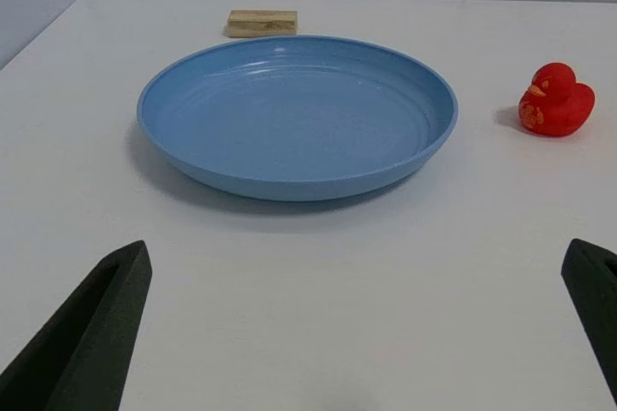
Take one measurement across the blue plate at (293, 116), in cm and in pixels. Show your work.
Real size ~ 19.3 cm
Edges: (138, 118), (455, 118)
Size in the image = 455 - 138 = 317 px
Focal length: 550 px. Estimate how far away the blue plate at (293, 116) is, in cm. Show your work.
Distance = focal length * real size / size in the image = 550 * 19.3 / 317 = 33.5 cm
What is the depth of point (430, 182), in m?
0.33
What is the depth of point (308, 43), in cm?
41.9
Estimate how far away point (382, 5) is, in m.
0.57
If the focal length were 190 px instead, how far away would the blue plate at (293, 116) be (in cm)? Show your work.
Distance = focal length * real size / size in the image = 190 * 19.3 / 317 = 11.6 cm
